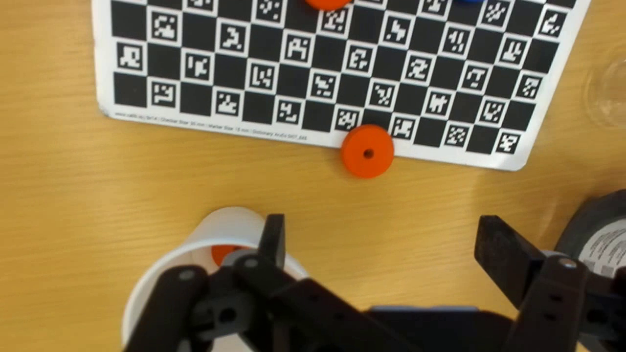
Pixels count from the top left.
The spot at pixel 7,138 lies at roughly 23.7 cm from the camera.
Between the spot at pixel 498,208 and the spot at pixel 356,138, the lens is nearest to the spot at pixel 356,138.
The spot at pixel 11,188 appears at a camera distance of 24.7 cm.
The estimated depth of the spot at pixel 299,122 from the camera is 24.2 cm.
